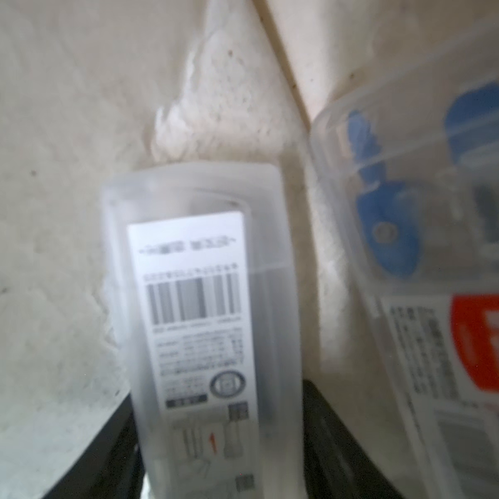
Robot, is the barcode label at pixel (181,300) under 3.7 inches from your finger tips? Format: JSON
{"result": true}
